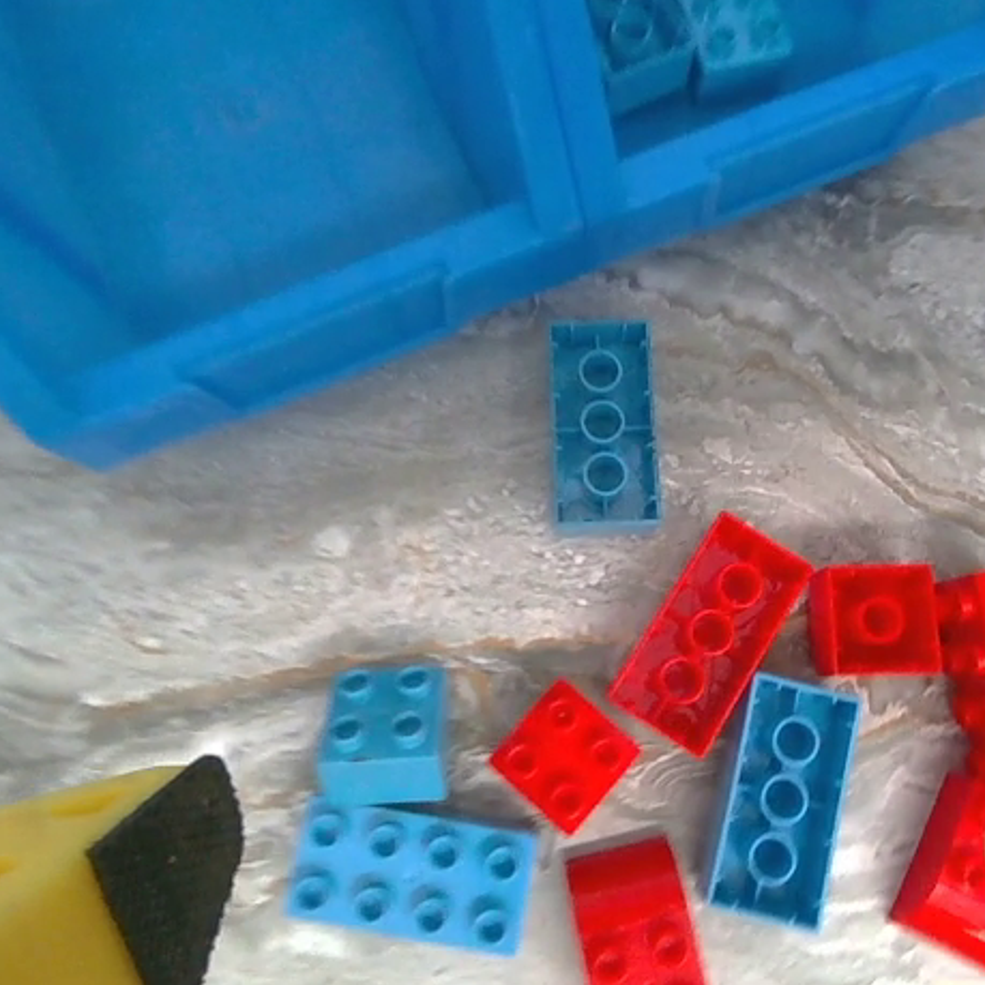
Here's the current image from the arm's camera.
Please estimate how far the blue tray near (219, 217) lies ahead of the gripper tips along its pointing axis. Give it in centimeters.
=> 22.4 centimeters.
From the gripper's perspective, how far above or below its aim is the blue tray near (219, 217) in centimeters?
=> Up by 3.5 centimeters.
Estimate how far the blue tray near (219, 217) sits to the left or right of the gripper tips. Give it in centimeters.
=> Left by 13.0 centimeters.
